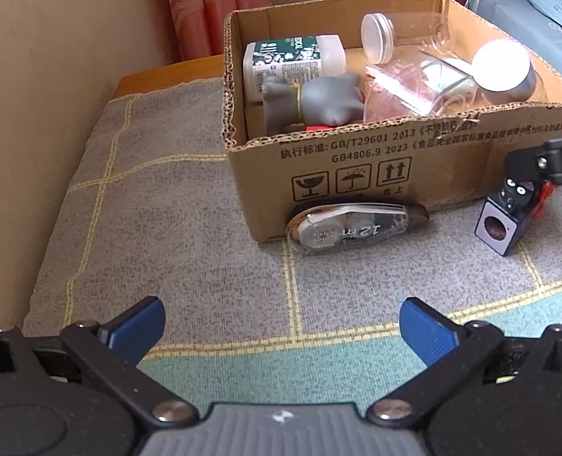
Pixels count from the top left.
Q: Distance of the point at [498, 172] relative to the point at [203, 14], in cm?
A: 60.4
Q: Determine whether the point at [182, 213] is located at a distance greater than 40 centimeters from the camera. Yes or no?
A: No.
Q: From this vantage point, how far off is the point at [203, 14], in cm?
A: 60.5
